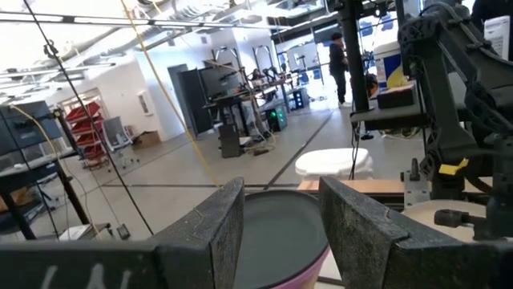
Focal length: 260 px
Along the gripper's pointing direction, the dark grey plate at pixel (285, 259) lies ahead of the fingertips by 135 millimetres.
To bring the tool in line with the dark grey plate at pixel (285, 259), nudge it right.
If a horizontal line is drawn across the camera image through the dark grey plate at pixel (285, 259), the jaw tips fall above it.
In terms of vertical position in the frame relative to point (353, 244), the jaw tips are further up.
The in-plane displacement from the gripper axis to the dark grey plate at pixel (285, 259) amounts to 20 millimetres to the right and 164 millimetres down.
